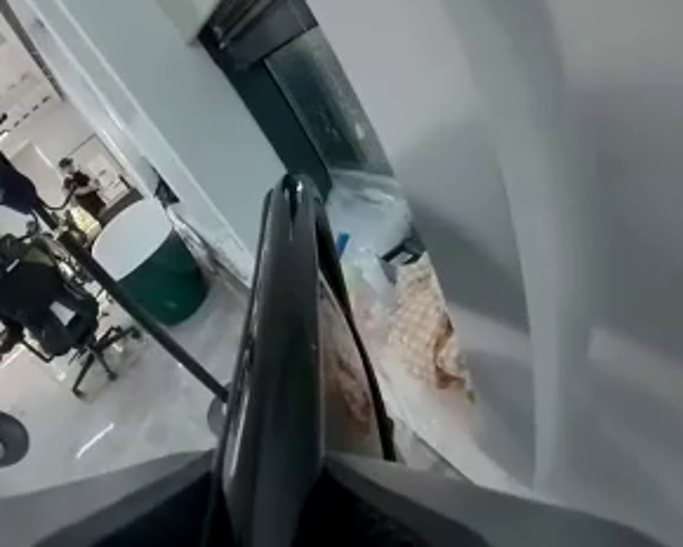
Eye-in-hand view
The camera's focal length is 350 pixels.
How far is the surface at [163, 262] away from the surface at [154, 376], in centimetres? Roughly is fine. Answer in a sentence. Measured in 3D, the distance from the surface at [163, 262] to the surface at [154, 376] is 69 centimetres.
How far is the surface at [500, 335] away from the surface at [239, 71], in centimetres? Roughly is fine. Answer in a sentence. Measured in 3D, the distance from the surface at [500, 335] to the surface at [239, 71] is 91 centimetres.
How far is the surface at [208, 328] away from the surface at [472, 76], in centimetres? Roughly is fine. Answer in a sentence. Measured in 3D, the distance from the surface at [208, 328] to the surface at [472, 76] is 201 centimetres.
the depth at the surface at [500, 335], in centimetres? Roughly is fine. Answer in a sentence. The z-distance from the camera to the surface at [500, 335] is 32 centimetres.
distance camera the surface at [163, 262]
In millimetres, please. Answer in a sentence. The range from the camera to the surface at [163, 262] is 1960 millimetres.
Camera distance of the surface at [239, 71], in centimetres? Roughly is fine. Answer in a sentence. The distance from the camera to the surface at [239, 71] is 87 centimetres.
